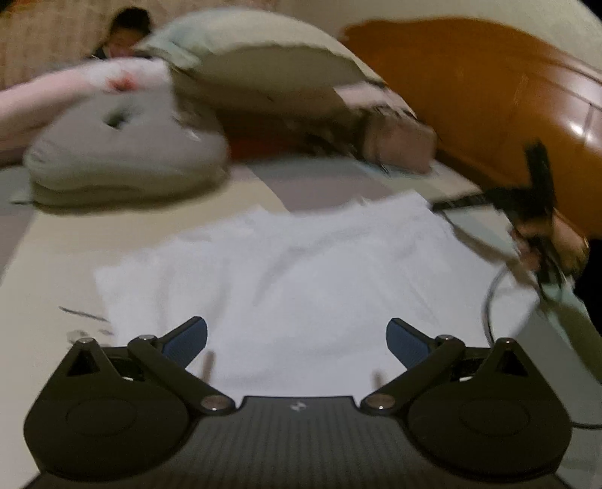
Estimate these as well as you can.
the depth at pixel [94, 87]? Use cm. 35.8 centimeters
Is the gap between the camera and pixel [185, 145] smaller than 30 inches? Yes
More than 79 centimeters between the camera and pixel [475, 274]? No
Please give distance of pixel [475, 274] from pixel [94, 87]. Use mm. 719 millimeters
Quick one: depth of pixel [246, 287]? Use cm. 23.7 centimeters
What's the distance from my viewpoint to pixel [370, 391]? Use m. 0.175 meters
